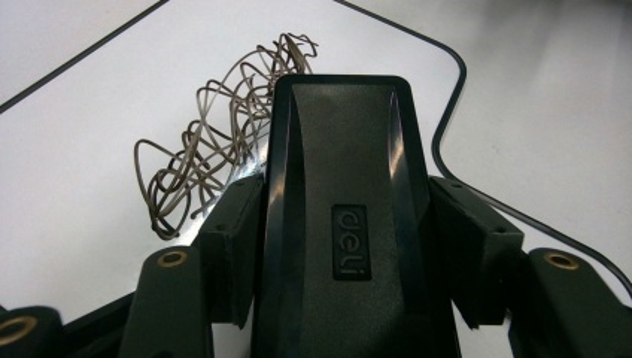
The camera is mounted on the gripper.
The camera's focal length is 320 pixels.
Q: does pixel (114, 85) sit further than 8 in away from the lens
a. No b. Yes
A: a
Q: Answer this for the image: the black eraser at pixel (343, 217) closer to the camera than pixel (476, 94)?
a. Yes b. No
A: a
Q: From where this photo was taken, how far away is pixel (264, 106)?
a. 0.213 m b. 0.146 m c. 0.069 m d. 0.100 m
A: b
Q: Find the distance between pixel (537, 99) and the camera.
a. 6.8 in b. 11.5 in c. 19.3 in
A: a
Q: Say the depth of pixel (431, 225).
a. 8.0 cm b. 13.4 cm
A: a
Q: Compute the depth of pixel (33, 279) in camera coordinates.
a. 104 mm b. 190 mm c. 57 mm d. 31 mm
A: a
